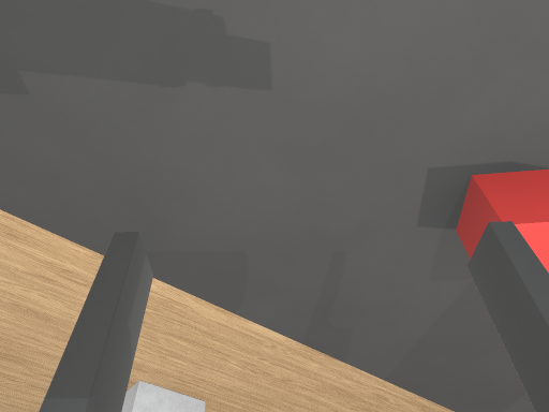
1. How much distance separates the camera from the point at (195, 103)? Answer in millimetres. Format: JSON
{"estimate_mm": 160}
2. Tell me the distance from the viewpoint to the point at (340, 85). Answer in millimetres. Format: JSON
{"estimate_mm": 156}
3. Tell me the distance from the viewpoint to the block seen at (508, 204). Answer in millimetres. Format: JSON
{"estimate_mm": 167}
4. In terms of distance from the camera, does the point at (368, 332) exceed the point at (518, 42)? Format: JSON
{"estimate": true}
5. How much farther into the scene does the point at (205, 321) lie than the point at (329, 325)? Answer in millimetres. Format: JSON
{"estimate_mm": 1540}
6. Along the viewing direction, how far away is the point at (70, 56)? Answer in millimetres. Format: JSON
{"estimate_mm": 148}
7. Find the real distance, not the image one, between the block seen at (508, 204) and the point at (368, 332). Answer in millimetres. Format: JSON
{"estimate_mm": 133}
